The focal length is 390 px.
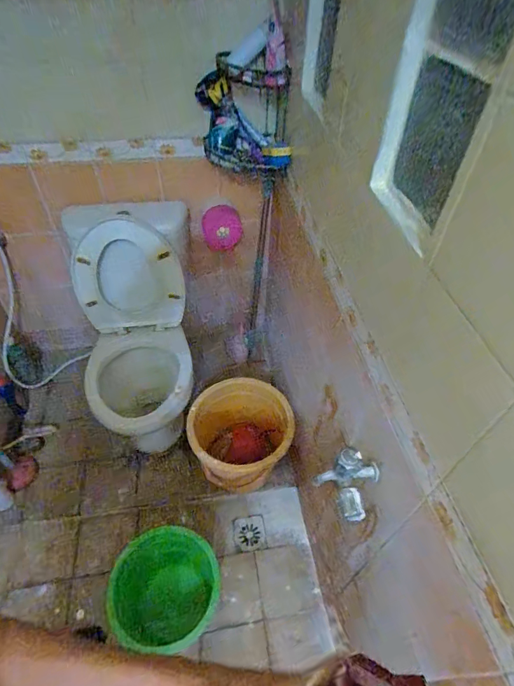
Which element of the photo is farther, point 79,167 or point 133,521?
point 133,521

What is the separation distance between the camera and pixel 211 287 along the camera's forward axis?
5.304 feet

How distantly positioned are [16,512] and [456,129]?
1.62 m

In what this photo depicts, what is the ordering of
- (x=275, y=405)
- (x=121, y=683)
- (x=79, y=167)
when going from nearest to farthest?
(x=121, y=683)
(x=79, y=167)
(x=275, y=405)

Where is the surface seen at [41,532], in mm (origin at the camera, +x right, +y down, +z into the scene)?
(-723, 636, 1317)

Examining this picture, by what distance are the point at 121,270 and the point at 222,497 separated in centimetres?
86.3

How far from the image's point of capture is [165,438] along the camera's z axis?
4.666 ft

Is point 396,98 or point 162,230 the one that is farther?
point 162,230

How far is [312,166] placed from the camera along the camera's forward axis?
116.8cm

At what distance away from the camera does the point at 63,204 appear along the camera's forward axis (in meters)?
1.12

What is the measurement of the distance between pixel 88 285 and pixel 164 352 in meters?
0.36

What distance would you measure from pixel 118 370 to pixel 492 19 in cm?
139.1

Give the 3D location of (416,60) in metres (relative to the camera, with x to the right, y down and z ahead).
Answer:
(0.212, -0.376, 0.524)

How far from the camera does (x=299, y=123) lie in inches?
46.44

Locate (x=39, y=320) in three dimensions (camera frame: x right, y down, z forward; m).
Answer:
(-0.809, -0.084, 1.466)

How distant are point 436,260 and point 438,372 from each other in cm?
36.1

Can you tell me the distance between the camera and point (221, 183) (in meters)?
1.36

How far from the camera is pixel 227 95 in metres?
1.20

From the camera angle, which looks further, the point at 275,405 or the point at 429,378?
the point at 275,405

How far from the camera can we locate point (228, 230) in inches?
54.39

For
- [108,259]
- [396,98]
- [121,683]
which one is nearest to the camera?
[121,683]

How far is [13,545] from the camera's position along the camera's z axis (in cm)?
128.5

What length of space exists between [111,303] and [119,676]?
1203 mm
